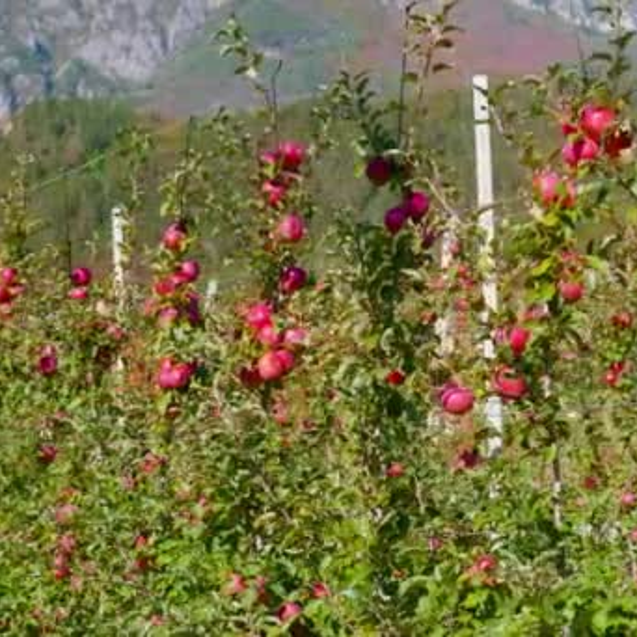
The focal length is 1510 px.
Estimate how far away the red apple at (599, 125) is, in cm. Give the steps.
Opposite edges: (579, 120), (615, 120)
Physical size ≈ 7.5 cm
Size in the image = 615 - 579 = 36 px
Depth = focal length * physical size / size in the image = 1510 * 7.5 / 36 = 314.6 cm
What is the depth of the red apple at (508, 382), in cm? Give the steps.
Opposite edges: (492, 384), (527, 384)
Physical size ≈ 8.8 cm
Size in the image = 527 - 492 = 35 px
Depth = focal length * physical size / size in the image = 1510 * 8.8 / 35 = 379.7 cm
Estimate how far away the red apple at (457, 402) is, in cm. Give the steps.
Opposite edges: (440, 400), (475, 400)
Physical size ≈ 9.5 cm
Size in the image = 475 - 440 = 35 px
Depth = focal length * physical size / size in the image = 1510 * 9.5 / 35 = 409.9 cm
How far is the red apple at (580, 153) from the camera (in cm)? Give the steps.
Opposite edges: (562, 158), (599, 145)
Physical size ≈ 8.3 cm
Size in the image = sqrt((599 - 562)^2 + (158 - 145)^2) = 39 px
Depth = focal length * physical size / size in the image = 1510 * 8.3 / 39 = 321.4 cm
